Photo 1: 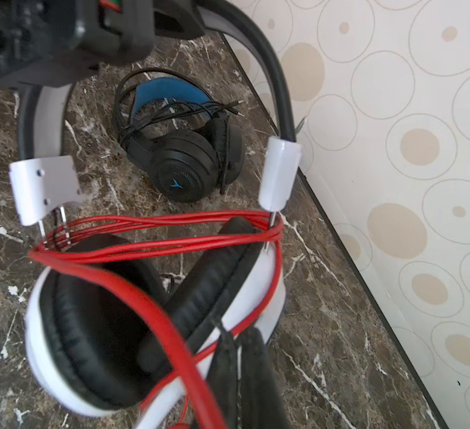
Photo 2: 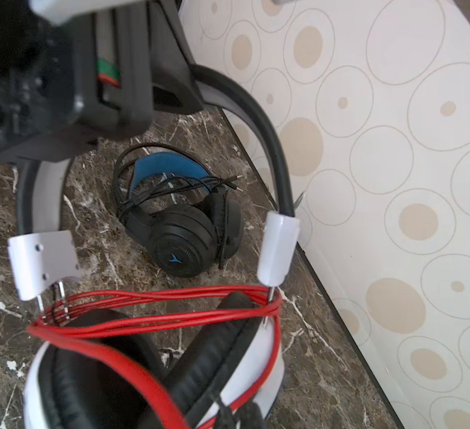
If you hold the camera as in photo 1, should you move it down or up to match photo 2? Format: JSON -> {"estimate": "up"}
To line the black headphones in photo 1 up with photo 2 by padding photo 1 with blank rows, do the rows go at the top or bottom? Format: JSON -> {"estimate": "top"}
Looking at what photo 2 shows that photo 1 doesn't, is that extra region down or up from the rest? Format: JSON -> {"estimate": "up"}
